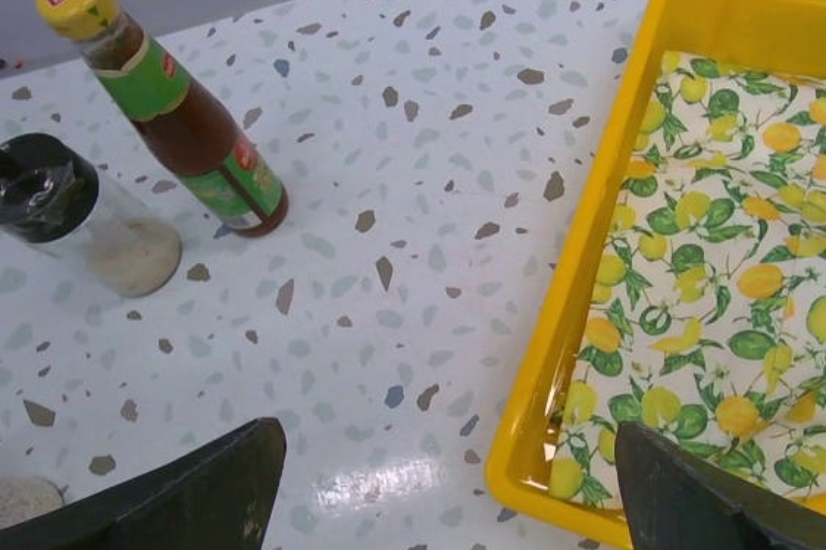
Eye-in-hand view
Determine the axial distance between the fingertips and the bottle at (187, 128).
about 22.6 cm
Determine the axial distance between the fingertips and the yellow tray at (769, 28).
about 33.7 cm
What is the lateral distance, with direction, from the gripper tips to the yellow tray?
21.0 cm to the right
so is the bottle at (187, 128) left of the tool tip or what
True or false?
true
